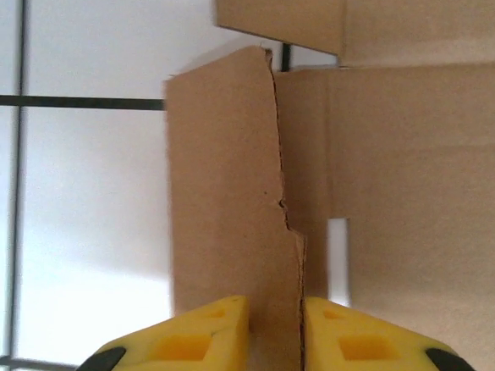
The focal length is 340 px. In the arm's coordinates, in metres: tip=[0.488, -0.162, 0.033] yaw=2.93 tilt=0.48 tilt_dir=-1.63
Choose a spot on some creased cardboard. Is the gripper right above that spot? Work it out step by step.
Creased cardboard: pixel (235, 246)
Spot straight below the gripper: (274, 312)
Gap right in the picture: about -0.012 m
Gap up in the picture: about 0.018 m
Picture right, in the arm's axes = (cos(yaw), sin(yaw)) = (cos(2.93), sin(2.93)) = (-0.978, 0.210)
Picture up, in the arm's axes = (-sin(yaw), cos(yaw)) = (-0.210, -0.978)
Move = gap right * picture right + gap up * picture up = -0.012 * (-0.978, 0.210) + 0.018 * (-0.210, -0.978) = (0.008, -0.020) m
New position = tip + move = (0.488, -0.162) + (0.008, -0.020) = (0.496, -0.182) m
Distance to move = sqrt(0.008^2 + (-0.020)^2) = 0.022 m
Lined up (within 0.02 m)? 0.022 >= 0.02, so no
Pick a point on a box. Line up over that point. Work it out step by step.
Box: pixel (412, 142)
Spot straight below the gripper: (274, 312)
Gap right in the picture: about 0.043 m
Gap up in the picture: about 0.050 m
Picture right, in the arm's axes = (cos(yaw), sin(yaw)) = (cos(2.93), sin(2.93)) = (-0.978, 0.210)
Picture up, in the arm's axes = (-sin(yaw), cos(yaw)) = (-0.210, -0.978)
Move = gap right * picture right + gap up * picture up = 0.043 * (-0.978, 0.210) + 0.050 * (-0.210, -0.978) = (-0.053, -0.040) m
New position = tip + move = (0.488, -0.162) + (-0.053, -0.040) = (0.435, -0.202) m
Distance to move = sqrt((-0.053)^2 + (-0.040)^2) = 0.066 m
Already lined up (within 0.02 m)? 0.066 >= 0.02, so no
